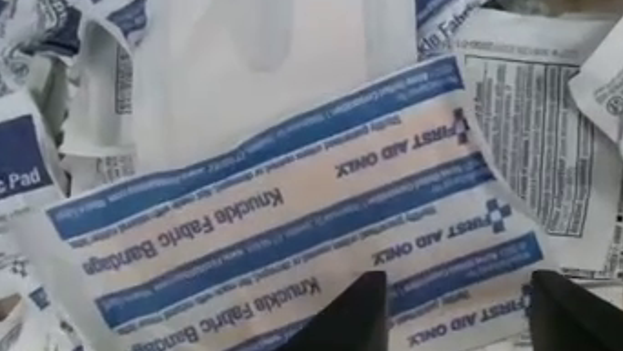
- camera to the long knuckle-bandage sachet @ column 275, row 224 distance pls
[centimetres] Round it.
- 11 cm
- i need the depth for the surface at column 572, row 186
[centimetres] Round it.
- 11 cm
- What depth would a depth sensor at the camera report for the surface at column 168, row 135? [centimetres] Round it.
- 12 cm
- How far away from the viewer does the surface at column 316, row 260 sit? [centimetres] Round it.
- 11 cm
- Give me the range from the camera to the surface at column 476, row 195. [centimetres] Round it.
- 10 cm
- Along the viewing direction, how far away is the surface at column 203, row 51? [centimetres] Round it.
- 12 cm
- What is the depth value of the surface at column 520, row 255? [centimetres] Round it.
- 10 cm
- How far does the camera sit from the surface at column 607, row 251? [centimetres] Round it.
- 11 cm
